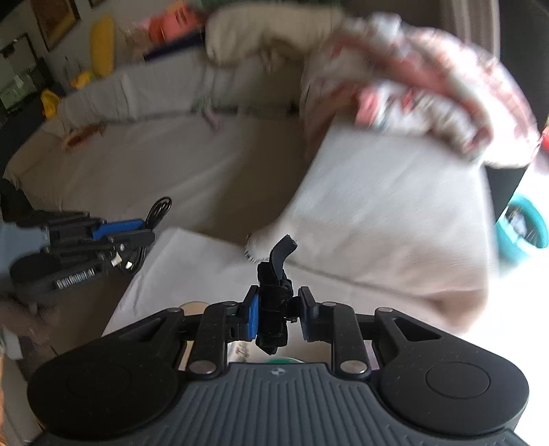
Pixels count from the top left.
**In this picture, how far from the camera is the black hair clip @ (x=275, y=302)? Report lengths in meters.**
about 0.126 m

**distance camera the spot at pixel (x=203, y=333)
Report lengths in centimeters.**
about 7.1 cm

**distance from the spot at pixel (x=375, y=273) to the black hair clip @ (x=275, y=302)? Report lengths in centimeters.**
about 21.0 cm

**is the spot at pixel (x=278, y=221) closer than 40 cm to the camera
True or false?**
true

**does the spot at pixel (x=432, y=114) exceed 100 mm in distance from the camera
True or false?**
true

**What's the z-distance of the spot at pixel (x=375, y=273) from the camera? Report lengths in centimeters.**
about 29.6 cm

